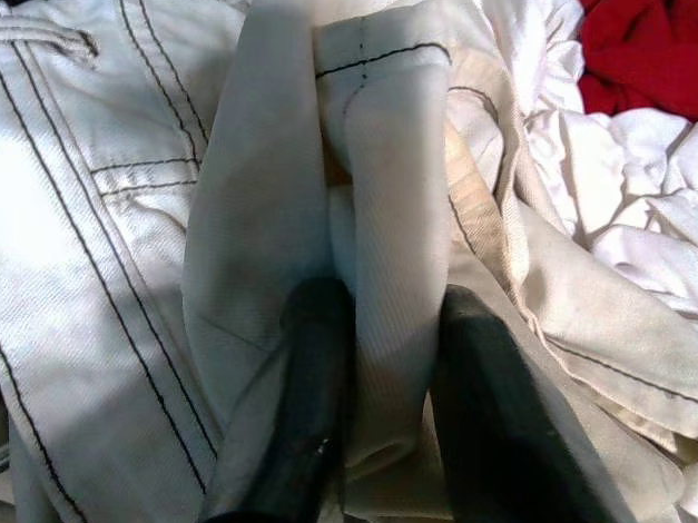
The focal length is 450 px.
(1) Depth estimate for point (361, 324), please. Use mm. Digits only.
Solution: 79
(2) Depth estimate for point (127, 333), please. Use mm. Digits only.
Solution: 95
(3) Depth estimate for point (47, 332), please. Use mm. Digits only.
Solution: 92
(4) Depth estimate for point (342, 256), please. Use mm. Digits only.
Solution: 91
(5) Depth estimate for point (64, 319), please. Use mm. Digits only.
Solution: 93
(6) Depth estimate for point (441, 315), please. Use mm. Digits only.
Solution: 77
